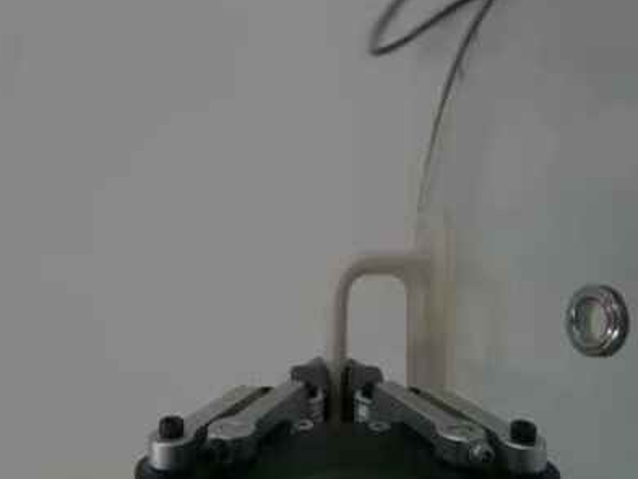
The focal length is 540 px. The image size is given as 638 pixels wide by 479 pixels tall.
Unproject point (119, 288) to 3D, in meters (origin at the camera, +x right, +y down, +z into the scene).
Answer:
(-0.189, 0.046, 0.498)

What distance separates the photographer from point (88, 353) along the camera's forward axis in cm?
49.6

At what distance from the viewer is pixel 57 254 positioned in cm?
49.5

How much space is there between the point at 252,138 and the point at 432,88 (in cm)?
17.9

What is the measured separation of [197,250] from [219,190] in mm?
61

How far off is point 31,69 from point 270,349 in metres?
0.349

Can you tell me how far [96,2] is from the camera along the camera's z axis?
0.502 meters

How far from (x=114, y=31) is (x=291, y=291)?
11.71 inches

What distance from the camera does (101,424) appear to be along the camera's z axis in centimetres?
49.6

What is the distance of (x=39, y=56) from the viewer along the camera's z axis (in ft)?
1.634

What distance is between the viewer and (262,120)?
510 mm

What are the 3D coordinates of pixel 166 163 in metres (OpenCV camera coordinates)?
(-0.145, -0.072, 0.503)

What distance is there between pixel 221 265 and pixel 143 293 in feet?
0.256

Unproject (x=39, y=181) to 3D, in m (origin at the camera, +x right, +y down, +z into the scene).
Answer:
(-0.264, -0.055, 0.496)

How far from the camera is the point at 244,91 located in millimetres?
509

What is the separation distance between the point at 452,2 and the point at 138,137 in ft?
1.070

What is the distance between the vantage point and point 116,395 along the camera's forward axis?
49.7 centimetres

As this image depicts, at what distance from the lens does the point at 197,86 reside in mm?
506
